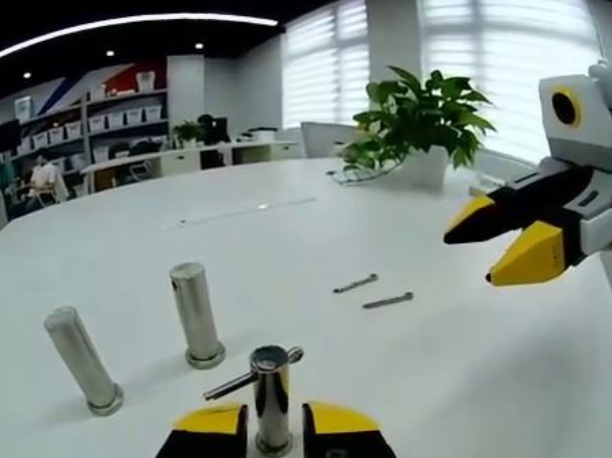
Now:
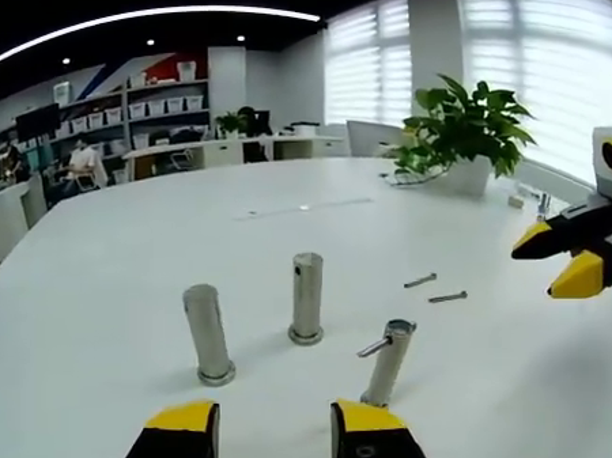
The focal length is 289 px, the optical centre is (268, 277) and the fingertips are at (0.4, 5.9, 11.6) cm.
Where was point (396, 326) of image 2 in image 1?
[262, 359]
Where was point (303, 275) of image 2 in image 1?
[183, 290]
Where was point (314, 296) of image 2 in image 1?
[203, 313]
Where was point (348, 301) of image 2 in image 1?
[272, 309]
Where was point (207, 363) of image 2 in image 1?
[91, 394]
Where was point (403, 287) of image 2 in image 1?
[332, 293]
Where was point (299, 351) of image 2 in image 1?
[198, 374]
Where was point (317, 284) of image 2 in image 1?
[203, 299]
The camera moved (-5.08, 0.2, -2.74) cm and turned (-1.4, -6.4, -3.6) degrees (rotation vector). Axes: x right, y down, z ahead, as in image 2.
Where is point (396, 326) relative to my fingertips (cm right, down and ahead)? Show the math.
Same point in image 1: (262, 359)
Lens distortion: too large to triangulate
Estimated depth ≈ 12.5 cm
Right of the camera ≈ 6.0 cm
Down from the camera ≈ 2.3 cm
From the fingertips = (right, down, depth) − fingertips = (6.0, 2.3, 12.5) − (0.4, 5.9, 11.6) = (5.6, -3.6, 0.9) cm
Would the fingertips close on that exact spot? no
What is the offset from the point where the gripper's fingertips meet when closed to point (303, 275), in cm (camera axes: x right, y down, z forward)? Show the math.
Same point in image 1: (183, 290)
Lens distortion: small
Without the rotation = (183, 290) rotated by (1.4, 6.4, 3.6) degrees = (217, 278)
Disparity in x = 217 − 303 = -86 px
Pixels from centre = 217 − 268 = -51 px
Depth = (focal length × move right − pixels from centre × move ahead) ÷ disparity = (289 × (-5.08) − (-51) × (-2.74)) ÷ (-86) = (-1468.12 − 139.74) ÷ (-86) = -1607.86 ÷ (-86) = 18.7 cm
Right of the camera = (x − centre x) × depth ÷ focal length = (303 − 268) × 18.7 ÷ 289 = 2.3 cm
Down from the camera = (y − centre y) × depth ÷ focal length = (275 − 277) × 18.7 ÷ 289 = -0.1 cm
From the fingertips = (right, down, depth) − fingertips = (2.3, -0.1, 18.7) − (0.4, 5.9, 11.6) = (1.9, -6.0, 7.1) cm
Would the fingertips close on that exact spot? no
